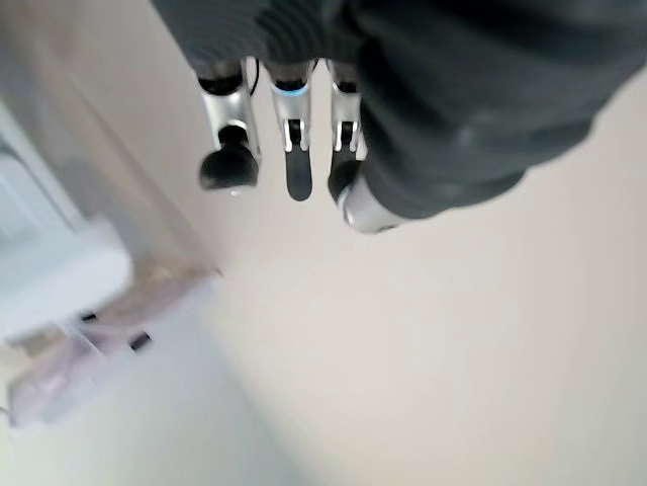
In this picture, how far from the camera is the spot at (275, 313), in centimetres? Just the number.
62.4
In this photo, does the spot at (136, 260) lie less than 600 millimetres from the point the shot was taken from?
no
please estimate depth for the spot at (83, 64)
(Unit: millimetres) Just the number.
580
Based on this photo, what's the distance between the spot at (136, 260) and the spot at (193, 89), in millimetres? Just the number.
516
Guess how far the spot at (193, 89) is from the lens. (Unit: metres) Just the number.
0.463
